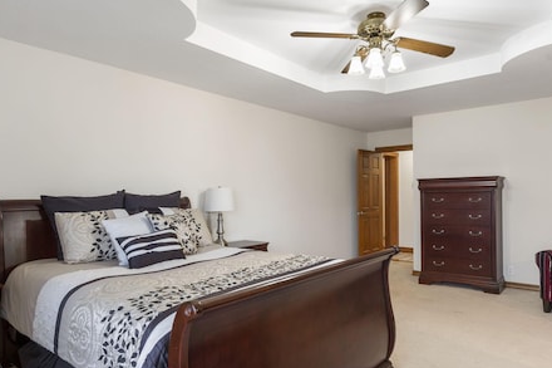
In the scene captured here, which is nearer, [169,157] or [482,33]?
[482,33]

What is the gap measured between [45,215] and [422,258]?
162 inches

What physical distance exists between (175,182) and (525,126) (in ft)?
13.4

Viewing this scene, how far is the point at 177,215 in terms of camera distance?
321cm

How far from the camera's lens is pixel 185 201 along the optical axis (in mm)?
3836

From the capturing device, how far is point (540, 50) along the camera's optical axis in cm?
289

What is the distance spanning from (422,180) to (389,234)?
2724 mm

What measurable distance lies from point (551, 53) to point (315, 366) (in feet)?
9.77

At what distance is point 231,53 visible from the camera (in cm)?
322

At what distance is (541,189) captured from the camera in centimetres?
437

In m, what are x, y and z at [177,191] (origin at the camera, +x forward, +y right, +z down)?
(3.82, -0.93, 0.08)

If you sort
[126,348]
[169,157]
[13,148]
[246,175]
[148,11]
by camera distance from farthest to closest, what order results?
[246,175], [169,157], [13,148], [148,11], [126,348]

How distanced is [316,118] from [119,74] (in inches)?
110

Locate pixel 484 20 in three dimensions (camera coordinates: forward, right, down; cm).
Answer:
(283, 157, -122)

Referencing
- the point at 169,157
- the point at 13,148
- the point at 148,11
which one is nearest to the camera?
the point at 148,11

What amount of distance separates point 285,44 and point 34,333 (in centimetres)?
273

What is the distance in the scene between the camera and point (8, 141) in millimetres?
2953

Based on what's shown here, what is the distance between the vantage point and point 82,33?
9.24 feet

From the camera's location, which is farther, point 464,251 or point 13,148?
point 464,251

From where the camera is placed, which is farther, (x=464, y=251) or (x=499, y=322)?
(x=464, y=251)

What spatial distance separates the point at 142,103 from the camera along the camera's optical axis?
3693 mm

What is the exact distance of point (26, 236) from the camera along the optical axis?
9.53ft

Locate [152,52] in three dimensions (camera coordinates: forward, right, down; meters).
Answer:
(3.14, -0.94, -1.01)
